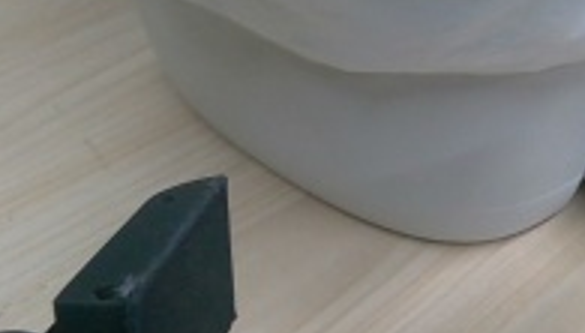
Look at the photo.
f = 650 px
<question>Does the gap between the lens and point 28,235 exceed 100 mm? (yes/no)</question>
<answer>Yes.</answer>
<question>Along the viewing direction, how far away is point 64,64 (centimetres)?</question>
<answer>Depth: 27.9 cm.</answer>
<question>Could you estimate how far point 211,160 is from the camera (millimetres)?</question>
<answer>234 mm from the camera.</answer>
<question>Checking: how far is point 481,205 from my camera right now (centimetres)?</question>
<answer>Looks like 17.8 cm.</answer>
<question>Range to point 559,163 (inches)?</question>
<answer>About 6.7 in.</answer>
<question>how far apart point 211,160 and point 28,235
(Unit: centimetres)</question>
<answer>Around 6.2 cm, point to point.</answer>
